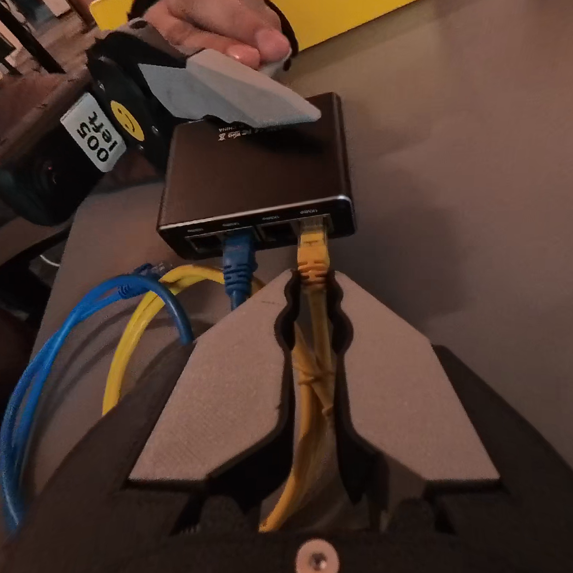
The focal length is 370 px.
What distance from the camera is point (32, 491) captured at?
21.9cm

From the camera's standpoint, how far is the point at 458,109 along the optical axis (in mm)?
235

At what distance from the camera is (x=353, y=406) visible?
0.247ft

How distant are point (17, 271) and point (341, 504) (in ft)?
1.969

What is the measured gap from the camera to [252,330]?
0.100m

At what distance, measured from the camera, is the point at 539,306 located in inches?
5.92

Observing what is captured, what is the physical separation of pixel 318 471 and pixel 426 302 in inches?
3.63

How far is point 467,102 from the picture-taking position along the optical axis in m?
0.235

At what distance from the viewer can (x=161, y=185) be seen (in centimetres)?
35.3

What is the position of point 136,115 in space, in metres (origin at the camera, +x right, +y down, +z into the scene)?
(-0.086, -0.099, 0.233)

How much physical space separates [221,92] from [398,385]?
146 mm

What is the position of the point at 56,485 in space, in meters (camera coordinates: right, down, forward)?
(-0.038, 0.034, 0.064)

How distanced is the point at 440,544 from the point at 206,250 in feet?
0.455

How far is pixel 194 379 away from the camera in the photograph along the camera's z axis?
0.085 meters

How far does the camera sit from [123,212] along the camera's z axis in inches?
13.81

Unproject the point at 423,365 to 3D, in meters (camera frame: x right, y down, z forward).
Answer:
(0.033, 0.019, 0.085)

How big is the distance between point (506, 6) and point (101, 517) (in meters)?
0.371
